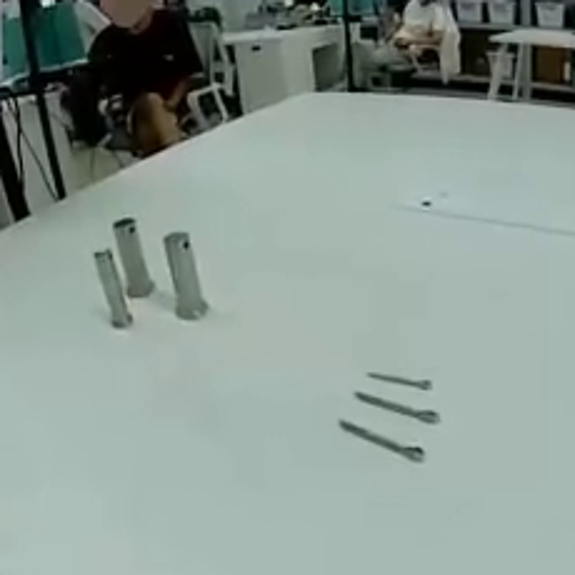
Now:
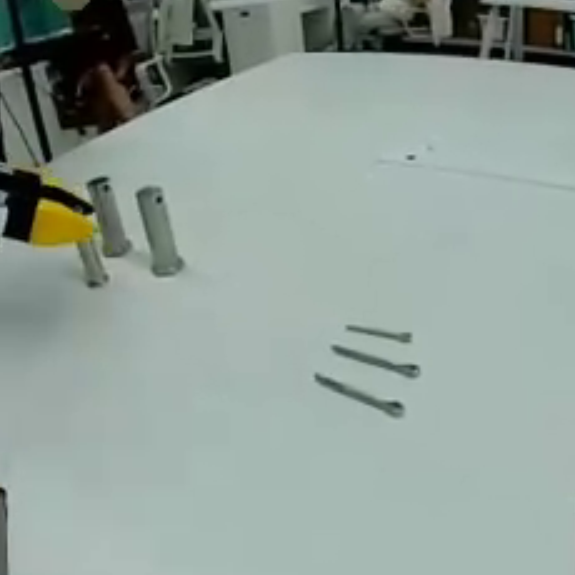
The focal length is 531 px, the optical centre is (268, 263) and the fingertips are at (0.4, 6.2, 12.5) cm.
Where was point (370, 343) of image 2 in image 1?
[391, 390]
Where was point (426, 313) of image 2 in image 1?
[443, 360]
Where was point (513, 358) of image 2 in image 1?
[527, 403]
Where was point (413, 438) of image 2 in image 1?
[432, 483]
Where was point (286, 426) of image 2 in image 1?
[306, 469]
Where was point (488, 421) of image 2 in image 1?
[503, 464]
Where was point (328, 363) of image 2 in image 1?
[350, 409]
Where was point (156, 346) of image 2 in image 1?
[178, 388]
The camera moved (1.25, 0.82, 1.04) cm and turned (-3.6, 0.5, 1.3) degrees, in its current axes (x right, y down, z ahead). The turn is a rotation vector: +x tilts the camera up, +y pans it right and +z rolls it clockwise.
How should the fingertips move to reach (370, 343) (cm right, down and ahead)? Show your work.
Same point in image 1: (391, 390)
Lens distortion: too large to triangulate
Depth ≈ 29.8 cm
Right of the camera ≈ 5.9 cm
Down from the camera ≈ 4.6 cm
From the fingertips = (right, down, depth) - fingertips = (5.9, 4.6, 29.8) - (0.4, 6.2, 12.5) = (5.5, -1.6, 17.3) cm
Between the fingers? no
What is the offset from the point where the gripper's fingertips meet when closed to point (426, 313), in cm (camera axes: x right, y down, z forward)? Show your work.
Same point in image 1: (443, 360)
Lens distortion: too large to triangulate
Depth ≈ 31.3 cm
Right of the camera ≈ 9.7 cm
Down from the camera ≈ 3.1 cm
From the fingertips = (right, down, depth) - fingertips = (9.7, 3.1, 31.3) - (0.4, 6.2, 12.5) = (9.3, -3.1, 18.8) cm
Between the fingers? no
